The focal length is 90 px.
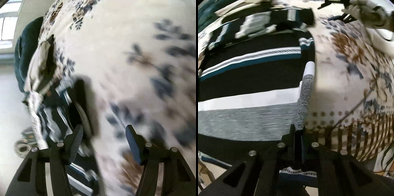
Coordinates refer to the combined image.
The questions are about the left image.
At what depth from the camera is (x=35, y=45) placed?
0.642m

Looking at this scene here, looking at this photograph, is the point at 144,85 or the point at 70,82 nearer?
the point at 144,85

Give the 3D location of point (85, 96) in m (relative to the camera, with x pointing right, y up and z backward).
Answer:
(-0.030, 0.003, -0.223)

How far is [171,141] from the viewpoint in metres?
0.100

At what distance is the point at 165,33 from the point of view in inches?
3.62

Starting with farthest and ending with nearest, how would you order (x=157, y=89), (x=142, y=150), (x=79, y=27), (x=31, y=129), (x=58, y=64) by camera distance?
(x=31, y=129) > (x=58, y=64) > (x=79, y=27) > (x=157, y=89) > (x=142, y=150)

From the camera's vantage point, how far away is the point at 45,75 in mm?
366

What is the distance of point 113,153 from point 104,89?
13.8cm

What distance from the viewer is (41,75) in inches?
13.90

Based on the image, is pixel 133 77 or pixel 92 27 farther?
pixel 92 27

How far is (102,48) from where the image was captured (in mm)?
178

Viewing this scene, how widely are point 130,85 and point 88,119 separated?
131 millimetres

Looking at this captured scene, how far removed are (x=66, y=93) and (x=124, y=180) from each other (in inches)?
10.69

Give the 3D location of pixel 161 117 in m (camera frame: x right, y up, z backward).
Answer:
(0.096, -0.029, -0.114)

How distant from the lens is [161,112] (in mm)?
115

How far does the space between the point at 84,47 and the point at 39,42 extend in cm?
70.7

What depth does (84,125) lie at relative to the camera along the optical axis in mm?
213
